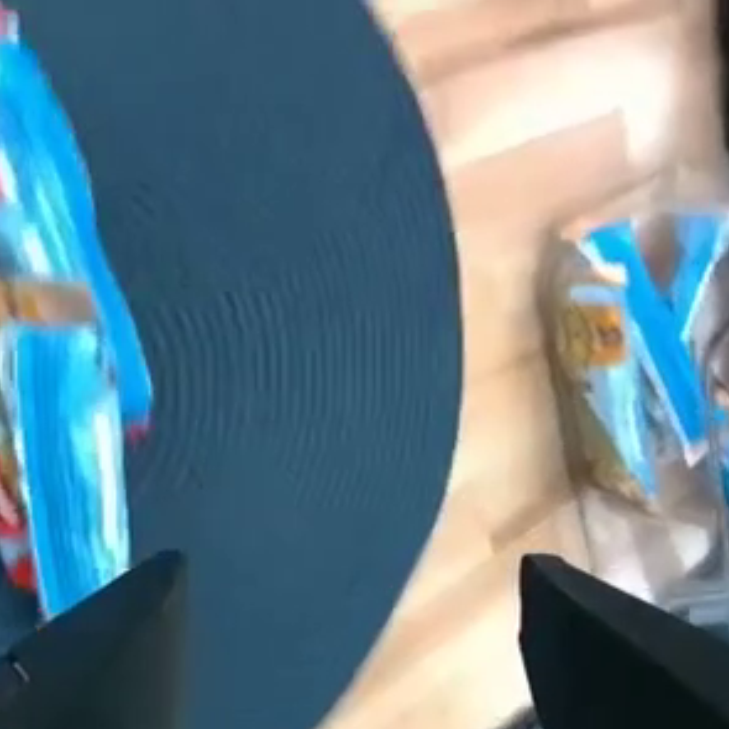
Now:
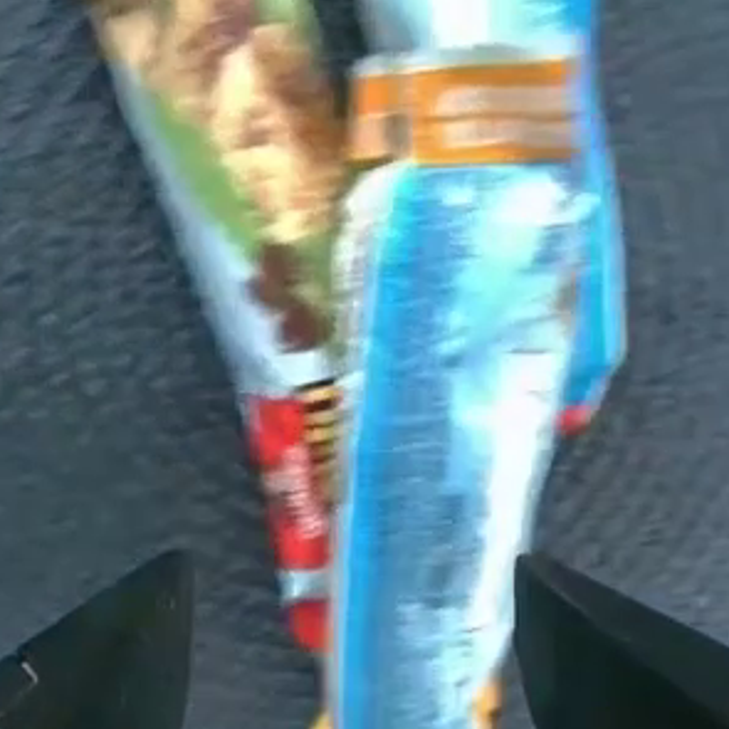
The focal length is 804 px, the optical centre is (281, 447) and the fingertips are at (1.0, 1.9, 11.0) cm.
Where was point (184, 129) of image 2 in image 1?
out of view
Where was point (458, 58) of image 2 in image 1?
[44, 281]
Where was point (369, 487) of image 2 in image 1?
[44, 483]
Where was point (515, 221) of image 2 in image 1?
[80, 347]
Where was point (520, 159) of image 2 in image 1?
[74, 319]
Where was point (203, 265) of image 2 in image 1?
out of view
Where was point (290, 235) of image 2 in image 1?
out of view
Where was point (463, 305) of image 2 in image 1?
[65, 390]
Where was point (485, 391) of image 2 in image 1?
[86, 430]
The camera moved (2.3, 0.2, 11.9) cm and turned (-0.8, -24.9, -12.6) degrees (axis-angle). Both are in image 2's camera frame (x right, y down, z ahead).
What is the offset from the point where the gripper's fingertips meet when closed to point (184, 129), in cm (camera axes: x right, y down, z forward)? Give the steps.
In image 1: out of view, so can't triangulate
Estimated depth ≈ 11.3 cm
Right of the camera = (x - centre x) · depth / focal length = (184 - 281) · 11.3 / 804 = -1.4 cm
Down from the camera = (y - centre y) · depth / focal length = (129 - 447) · 11.3 / 804 = -4.5 cm
Offset = (right, down, depth) - fingertips = (-1.4, -4.5, 11.3) - (1.0, 1.9, 11.0) = (-2.4, -6.4, 0.3) cm
Between the fingers? no
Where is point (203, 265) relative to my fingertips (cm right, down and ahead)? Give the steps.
In image 1: out of view, so can't triangulate
Estimated depth ≈ 12.0 cm
Right of the camera = (x - centre x) · depth / focal length = (203 - 281) · 12.0 / 804 = -1.2 cm
Down from the camera = (y - centre y) · depth / focal length = (265 - 447) · 12.0 / 804 = -2.7 cm
Offset = (right, down, depth) - fingertips = (-1.2, -2.7, 12.0) - (1.0, 1.9, 11.0) = (-2.2, -4.6, 1.0) cm
Between the fingers? no
